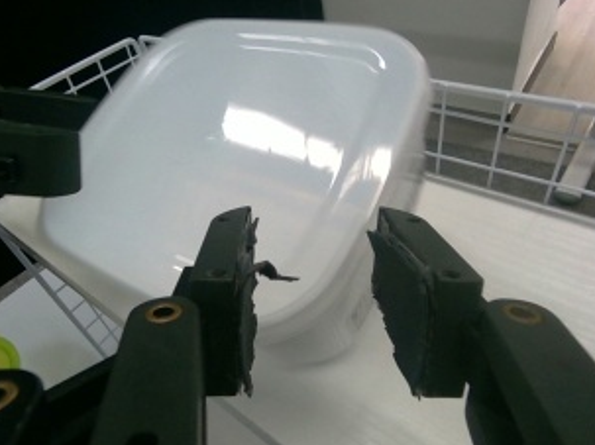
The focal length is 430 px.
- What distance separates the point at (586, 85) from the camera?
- 69.0 inches
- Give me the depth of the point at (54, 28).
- 36.5 inches
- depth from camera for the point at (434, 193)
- 8.6 inches
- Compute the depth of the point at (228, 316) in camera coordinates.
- 2.8 inches
